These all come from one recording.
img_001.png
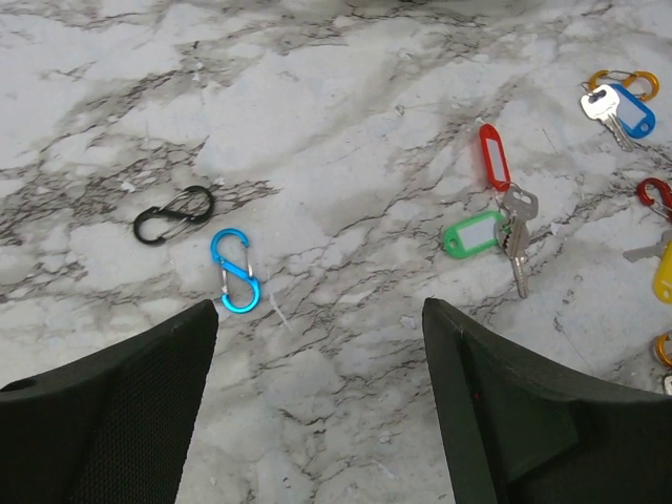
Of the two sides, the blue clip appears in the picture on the left.
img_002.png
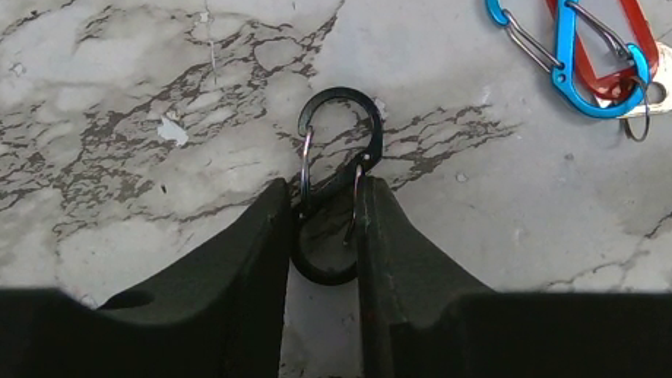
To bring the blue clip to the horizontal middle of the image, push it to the left.
